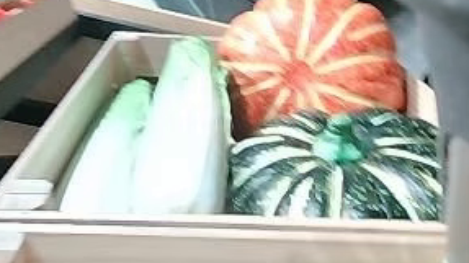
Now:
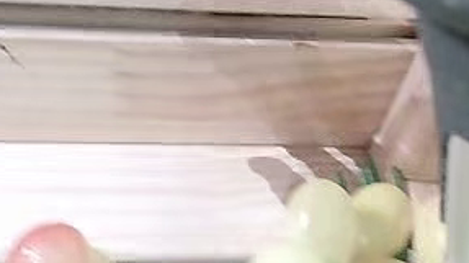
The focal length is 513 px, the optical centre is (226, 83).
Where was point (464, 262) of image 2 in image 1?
on the gripper
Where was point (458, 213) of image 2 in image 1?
on the gripper
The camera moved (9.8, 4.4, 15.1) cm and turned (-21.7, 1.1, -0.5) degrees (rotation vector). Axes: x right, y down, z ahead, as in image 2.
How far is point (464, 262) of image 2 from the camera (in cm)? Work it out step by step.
In image 1: it moves with the camera, so can't triangulate
Depth ~ 7.8 cm
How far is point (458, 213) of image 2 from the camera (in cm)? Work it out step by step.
In image 1: it moves with the camera, so can't triangulate
Depth ~ 7.6 cm
